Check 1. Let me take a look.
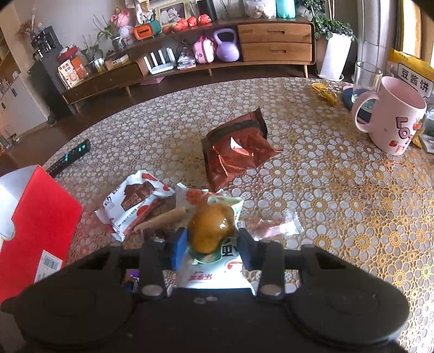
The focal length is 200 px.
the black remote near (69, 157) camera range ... 36 centimetres
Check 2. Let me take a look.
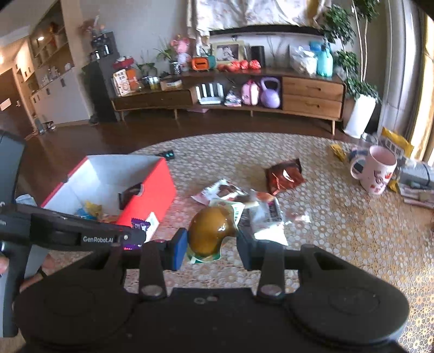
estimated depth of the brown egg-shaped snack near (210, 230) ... 13 centimetres
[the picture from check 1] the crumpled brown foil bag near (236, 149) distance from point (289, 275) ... 14 centimetres
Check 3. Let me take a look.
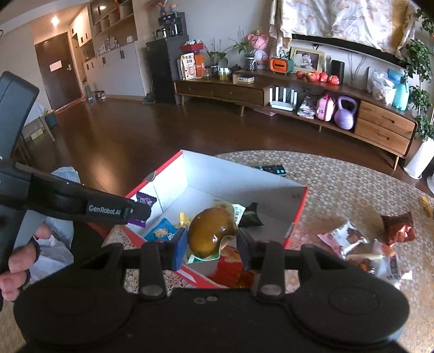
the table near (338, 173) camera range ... 49 centimetres
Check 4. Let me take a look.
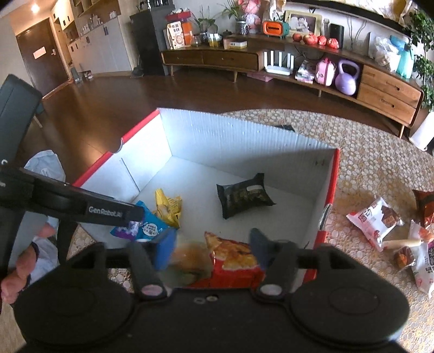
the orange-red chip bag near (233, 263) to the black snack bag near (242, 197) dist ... 11 centimetres
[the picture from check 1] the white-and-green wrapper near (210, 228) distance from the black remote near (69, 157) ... 40 centimetres
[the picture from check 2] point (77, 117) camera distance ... 270 centimetres
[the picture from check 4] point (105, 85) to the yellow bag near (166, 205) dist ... 310 centimetres
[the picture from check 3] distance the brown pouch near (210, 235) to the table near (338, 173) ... 51 centimetres
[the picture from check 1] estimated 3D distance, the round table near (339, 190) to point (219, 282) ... 17 centimetres
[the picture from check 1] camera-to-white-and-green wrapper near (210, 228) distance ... 14 centimetres
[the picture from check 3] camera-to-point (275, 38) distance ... 141 centimetres
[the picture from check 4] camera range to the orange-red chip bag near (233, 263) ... 18 centimetres
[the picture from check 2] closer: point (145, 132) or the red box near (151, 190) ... the red box near (151, 190)
